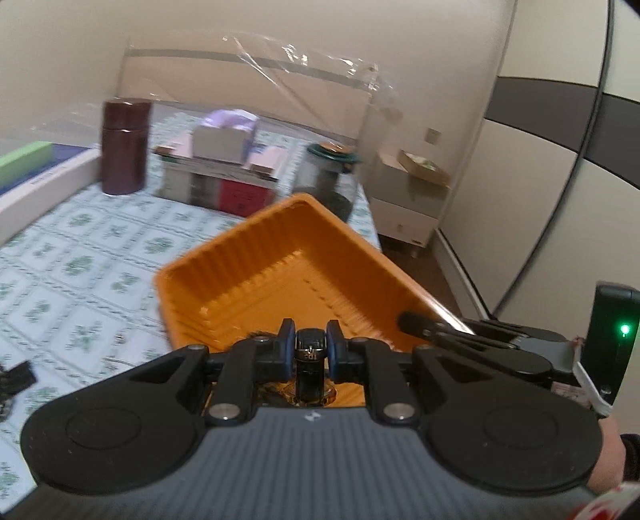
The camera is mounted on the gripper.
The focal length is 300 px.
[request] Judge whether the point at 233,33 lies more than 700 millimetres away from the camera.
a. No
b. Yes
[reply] b
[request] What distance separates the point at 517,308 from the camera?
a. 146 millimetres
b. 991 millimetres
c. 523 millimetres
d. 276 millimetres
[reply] b
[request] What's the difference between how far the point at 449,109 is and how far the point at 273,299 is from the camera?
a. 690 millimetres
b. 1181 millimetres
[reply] b
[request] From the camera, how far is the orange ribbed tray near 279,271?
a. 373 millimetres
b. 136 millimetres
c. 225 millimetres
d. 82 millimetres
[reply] a
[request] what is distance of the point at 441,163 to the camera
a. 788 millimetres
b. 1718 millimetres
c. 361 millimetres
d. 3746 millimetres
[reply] b
